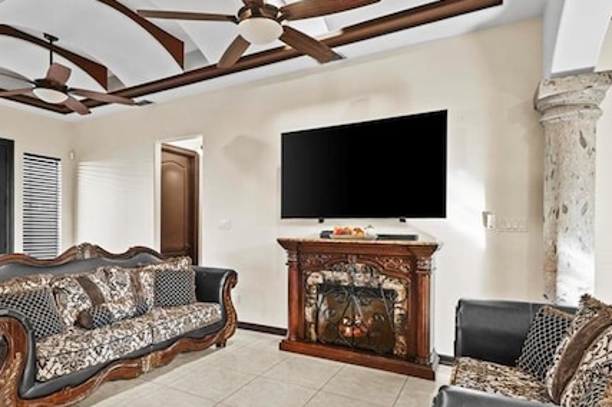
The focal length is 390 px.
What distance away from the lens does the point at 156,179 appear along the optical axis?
17.8 ft

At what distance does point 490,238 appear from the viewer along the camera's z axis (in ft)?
11.4

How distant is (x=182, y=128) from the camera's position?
5.17 metres

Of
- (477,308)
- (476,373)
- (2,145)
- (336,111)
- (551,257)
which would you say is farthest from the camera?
(2,145)

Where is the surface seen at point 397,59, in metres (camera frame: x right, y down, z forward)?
(0.87, -1.39, 3.88)

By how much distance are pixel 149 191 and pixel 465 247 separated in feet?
13.7

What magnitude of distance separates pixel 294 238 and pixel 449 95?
1993 mm

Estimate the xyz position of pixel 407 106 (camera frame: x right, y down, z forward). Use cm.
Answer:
(96, -92, 381)

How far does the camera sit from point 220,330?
3745 millimetres

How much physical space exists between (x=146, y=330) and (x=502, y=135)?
338 cm

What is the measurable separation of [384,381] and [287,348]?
1.05 meters

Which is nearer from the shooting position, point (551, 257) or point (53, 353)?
point (53, 353)

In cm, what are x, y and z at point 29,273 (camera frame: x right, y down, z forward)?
(-223, 56, 293)

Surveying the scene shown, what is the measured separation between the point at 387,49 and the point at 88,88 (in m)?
3.83

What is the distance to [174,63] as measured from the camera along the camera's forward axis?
4.24 meters

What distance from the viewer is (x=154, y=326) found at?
9.91 feet

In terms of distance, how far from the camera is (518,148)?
3408 mm

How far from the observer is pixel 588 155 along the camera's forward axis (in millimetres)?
3052

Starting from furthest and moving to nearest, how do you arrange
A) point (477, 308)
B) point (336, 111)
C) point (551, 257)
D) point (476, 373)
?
1. point (336, 111)
2. point (551, 257)
3. point (477, 308)
4. point (476, 373)

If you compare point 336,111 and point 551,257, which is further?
point 336,111

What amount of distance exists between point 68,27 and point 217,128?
1863 millimetres

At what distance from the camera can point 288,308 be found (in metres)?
3.88

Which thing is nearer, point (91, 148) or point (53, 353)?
point (53, 353)
